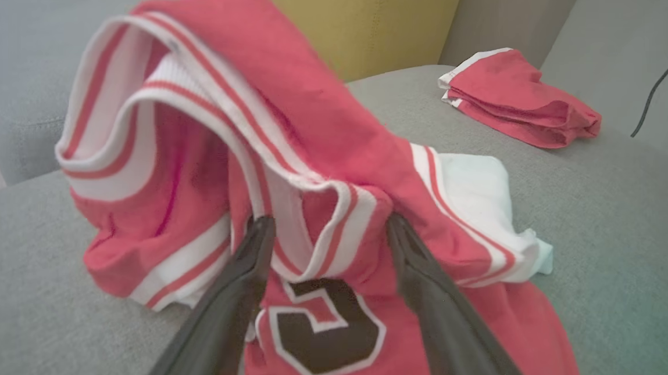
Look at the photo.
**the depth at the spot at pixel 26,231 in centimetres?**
17.4 centimetres

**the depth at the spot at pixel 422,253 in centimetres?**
8.3 centimetres

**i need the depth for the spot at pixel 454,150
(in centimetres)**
29.7 centimetres

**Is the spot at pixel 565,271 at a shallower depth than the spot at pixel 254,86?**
No

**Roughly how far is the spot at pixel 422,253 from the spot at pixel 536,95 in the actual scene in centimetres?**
33.4 centimetres

